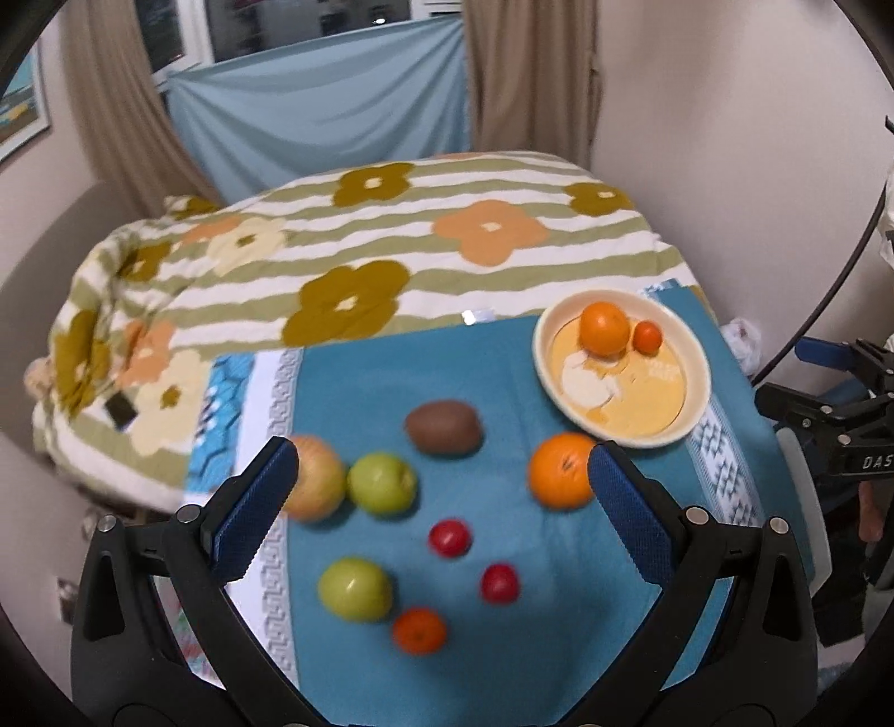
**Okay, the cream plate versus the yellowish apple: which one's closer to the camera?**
the yellowish apple

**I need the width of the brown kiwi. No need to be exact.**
0.07 m

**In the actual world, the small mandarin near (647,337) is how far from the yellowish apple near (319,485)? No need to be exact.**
0.34 m

